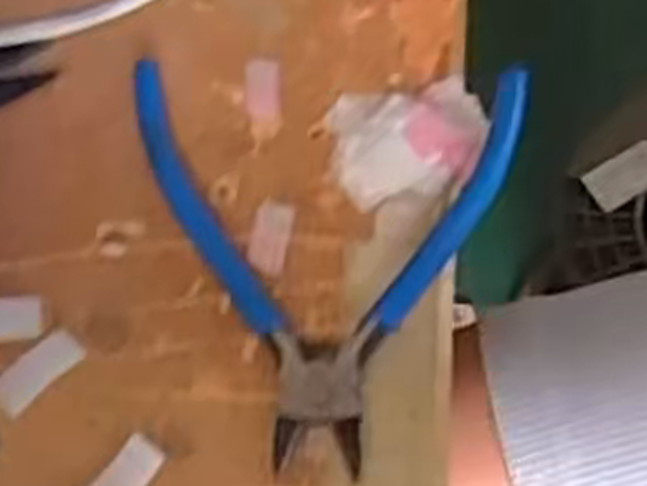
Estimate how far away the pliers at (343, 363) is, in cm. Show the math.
Opposite edges: (523, 68), (274, 469)
Actual size parallel to the image plane ≈ 14.8 cm
Size in the image = √((523 − 274)² + (469 − 68)²) = 472 px
Focal length ≈ 1340 px
Distance = focal length × actual size ÷ size in the image = 1340 × 14.8 ÷ 472 = 42.0 cm
